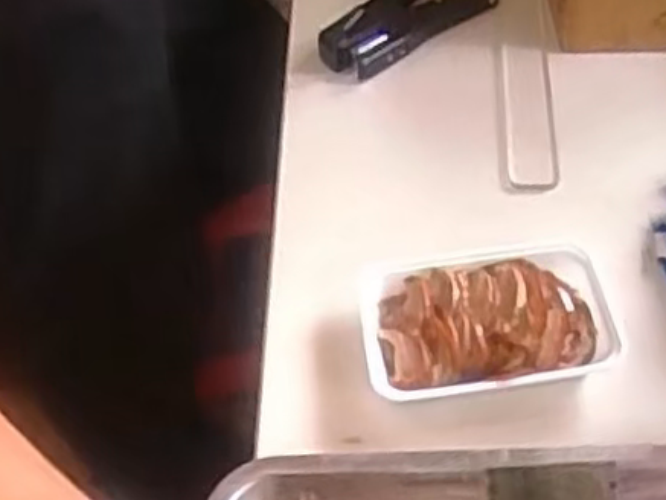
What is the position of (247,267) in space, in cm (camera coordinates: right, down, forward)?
(-11.2, 2.4, 137.0)

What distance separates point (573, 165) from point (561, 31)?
0.476 ft

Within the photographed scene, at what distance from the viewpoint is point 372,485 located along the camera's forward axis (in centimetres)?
56.3

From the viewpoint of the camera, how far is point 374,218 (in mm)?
755

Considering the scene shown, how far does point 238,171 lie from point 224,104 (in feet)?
0.324

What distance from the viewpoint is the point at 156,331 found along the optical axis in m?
1.398

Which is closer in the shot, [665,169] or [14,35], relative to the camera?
[665,169]

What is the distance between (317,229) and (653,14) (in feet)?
1.135

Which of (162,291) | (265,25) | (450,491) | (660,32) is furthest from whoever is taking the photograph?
(162,291)

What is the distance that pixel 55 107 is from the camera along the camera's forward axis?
97.5cm

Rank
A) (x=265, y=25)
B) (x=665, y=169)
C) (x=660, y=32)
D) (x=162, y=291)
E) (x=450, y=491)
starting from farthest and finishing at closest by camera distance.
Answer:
(x=162, y=291)
(x=265, y=25)
(x=660, y=32)
(x=665, y=169)
(x=450, y=491)

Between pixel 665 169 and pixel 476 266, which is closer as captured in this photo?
pixel 476 266

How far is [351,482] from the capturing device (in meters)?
0.565

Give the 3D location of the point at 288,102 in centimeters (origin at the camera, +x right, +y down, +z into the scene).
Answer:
(-3.6, -12.4, 86.3)

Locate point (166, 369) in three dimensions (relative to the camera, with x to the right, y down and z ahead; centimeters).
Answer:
(-22.7, 16.6, 142.5)

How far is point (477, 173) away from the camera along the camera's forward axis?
76.3 centimetres

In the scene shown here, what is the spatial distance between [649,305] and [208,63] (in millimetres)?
571

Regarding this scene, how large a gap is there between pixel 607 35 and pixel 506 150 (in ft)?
0.548

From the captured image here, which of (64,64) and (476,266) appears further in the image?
(64,64)

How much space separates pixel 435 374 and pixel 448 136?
0.234 m

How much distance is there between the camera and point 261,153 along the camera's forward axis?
1.174m

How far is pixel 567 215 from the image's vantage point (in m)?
0.734

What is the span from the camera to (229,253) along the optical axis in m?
1.369
